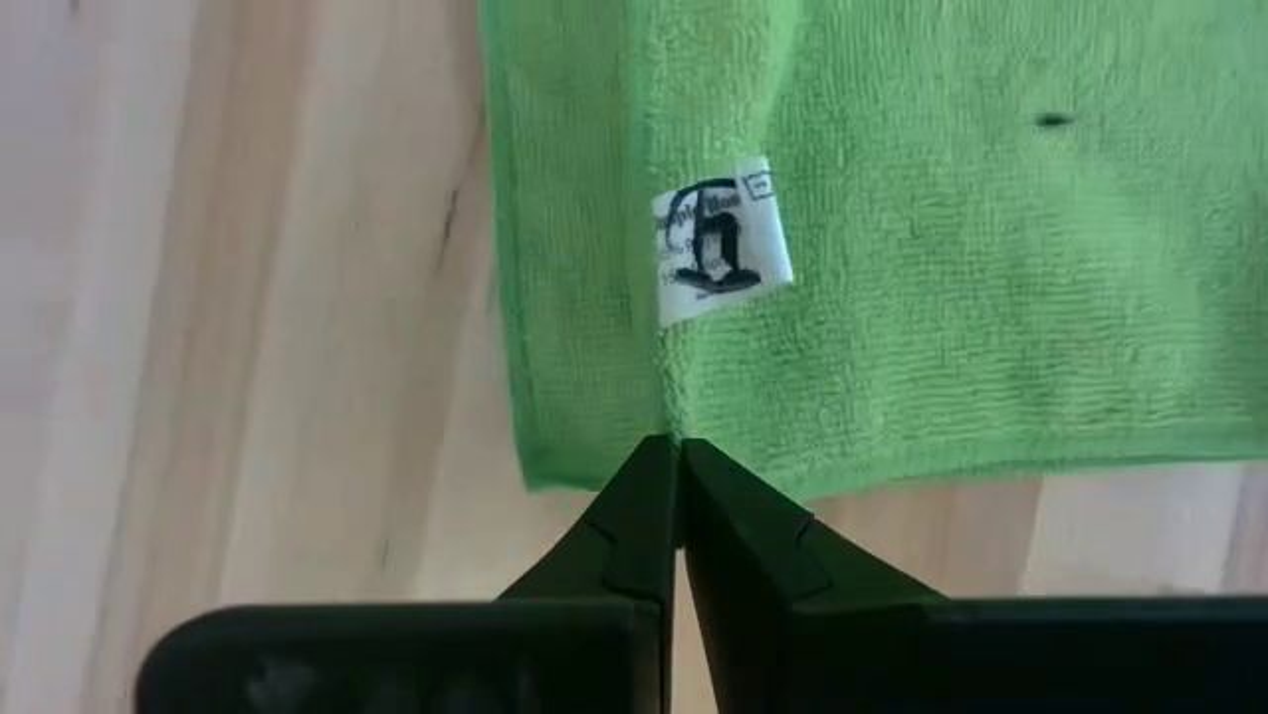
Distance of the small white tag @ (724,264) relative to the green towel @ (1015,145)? Roughly 6.8 cm in a straight line.
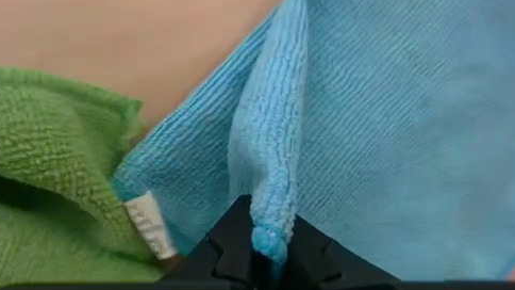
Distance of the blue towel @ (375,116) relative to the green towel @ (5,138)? Roughly 12.4 cm in a straight line.
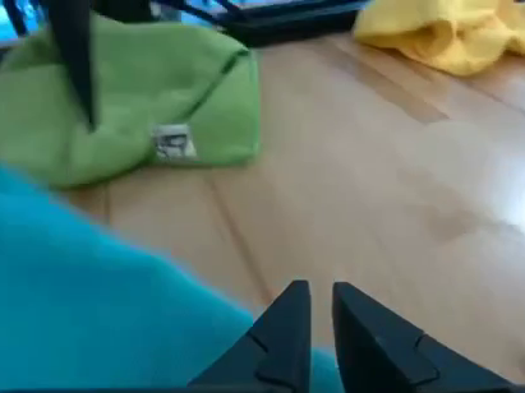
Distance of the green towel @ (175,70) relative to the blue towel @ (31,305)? Roughly 19.2 cm in a straight line.
